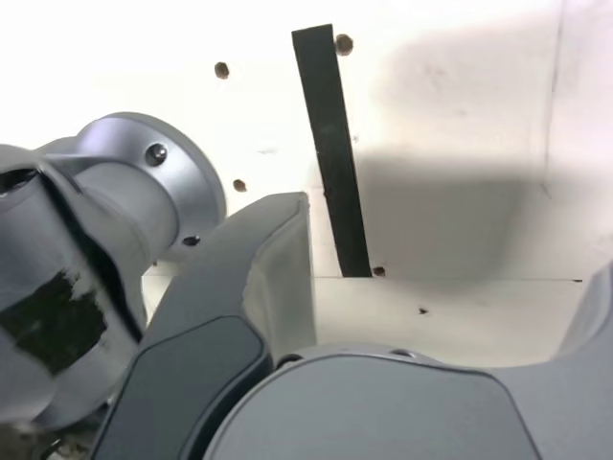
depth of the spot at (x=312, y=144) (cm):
20.3
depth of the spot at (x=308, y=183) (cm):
21.7
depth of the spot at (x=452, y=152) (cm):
18.8
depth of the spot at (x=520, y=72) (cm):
16.2
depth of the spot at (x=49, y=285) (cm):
15.0
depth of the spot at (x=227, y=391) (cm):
6.3
